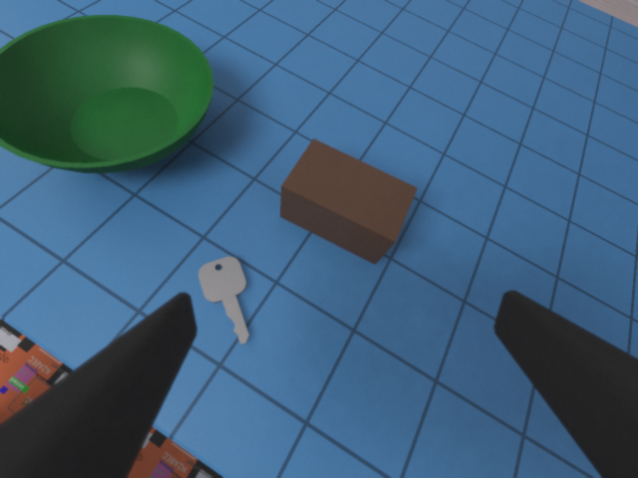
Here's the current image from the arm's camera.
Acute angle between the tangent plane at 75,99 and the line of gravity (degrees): 56 degrees
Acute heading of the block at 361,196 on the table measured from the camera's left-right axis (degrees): 26 degrees
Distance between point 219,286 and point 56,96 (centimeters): 17 centimetres
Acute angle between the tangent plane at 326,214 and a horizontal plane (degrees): 89 degrees
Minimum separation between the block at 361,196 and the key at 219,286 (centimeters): 4 centimetres
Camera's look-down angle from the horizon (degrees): 64 degrees
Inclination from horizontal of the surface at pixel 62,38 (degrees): 66 degrees
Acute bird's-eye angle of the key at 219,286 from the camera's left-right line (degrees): 66 degrees
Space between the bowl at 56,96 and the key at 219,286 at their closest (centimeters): 7 centimetres
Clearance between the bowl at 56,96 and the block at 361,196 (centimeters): 6 centimetres
